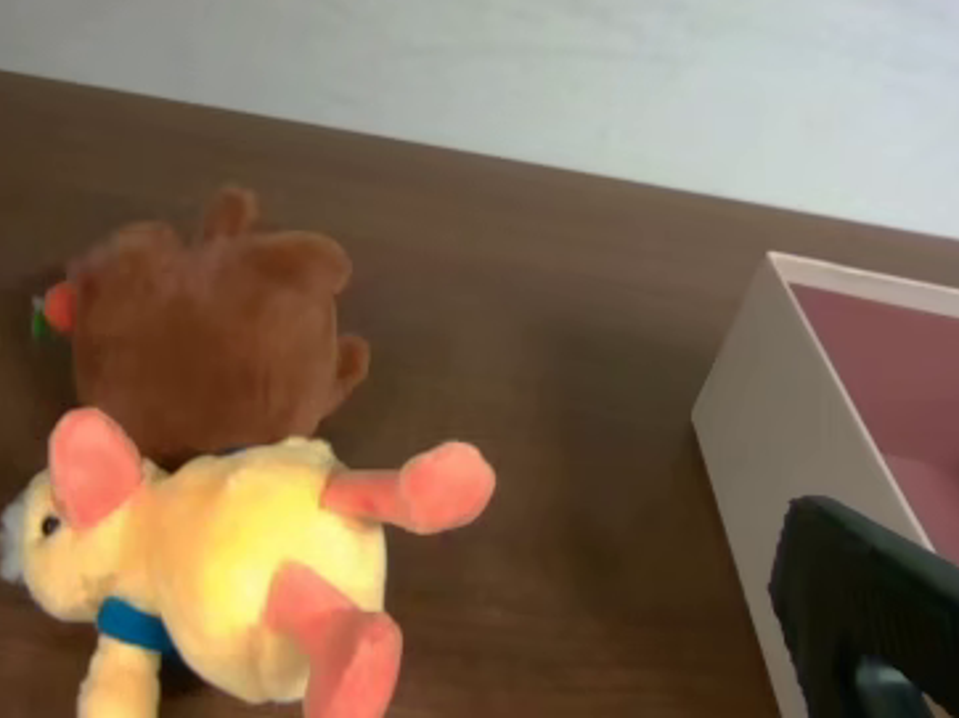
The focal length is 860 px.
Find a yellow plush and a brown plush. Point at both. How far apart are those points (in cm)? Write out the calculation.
Yellow plush: pixel (218, 560), depth ≈ 21.9 cm
Brown plush: pixel (218, 364), depth ≈ 28.9 cm
Difference in the image plane ≈ 4.2 cm
Depth difference = 28.9 − 21.9 = 7.0 cm
Distance = √(difference in the image plane² + depth difference²) = √(4.2² + 7.0²) = 8.2 cm
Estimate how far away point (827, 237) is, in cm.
60.5
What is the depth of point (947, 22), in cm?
56.6
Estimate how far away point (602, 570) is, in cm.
31.7
